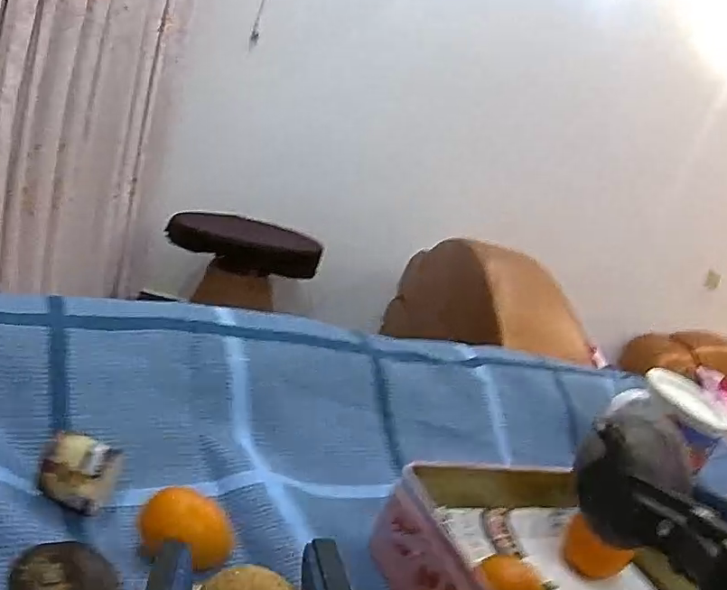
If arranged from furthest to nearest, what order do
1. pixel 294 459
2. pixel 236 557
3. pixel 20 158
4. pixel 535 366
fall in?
pixel 20 158
pixel 535 366
pixel 294 459
pixel 236 557

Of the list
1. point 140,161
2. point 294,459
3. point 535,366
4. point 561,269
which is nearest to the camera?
point 294,459

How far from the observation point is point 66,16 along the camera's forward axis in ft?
4.304

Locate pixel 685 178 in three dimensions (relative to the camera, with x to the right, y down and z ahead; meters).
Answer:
(1.710, -0.690, 2.533)

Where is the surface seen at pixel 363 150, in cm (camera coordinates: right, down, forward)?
(2.1, -67.4, 253.2)

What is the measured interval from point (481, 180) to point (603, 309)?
0.901 meters

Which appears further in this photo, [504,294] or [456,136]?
[456,136]

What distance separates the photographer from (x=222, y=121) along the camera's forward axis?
8.115ft

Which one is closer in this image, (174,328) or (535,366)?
(174,328)

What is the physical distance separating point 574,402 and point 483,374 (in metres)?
0.119

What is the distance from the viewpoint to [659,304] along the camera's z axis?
269.6 cm

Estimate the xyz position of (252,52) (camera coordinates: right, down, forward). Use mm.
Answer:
(-451, -1153, 2398)

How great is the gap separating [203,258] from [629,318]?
219.1 centimetres

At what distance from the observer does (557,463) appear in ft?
1.430

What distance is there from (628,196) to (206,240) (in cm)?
201.9

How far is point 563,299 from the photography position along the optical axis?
1514mm

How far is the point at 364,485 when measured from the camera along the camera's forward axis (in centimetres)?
31.2

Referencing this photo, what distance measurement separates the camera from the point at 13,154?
1244 millimetres

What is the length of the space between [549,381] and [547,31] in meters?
2.438

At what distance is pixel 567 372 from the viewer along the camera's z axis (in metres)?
0.516

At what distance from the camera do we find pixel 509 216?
259.9 centimetres

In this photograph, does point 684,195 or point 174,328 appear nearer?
point 174,328

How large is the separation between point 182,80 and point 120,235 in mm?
796
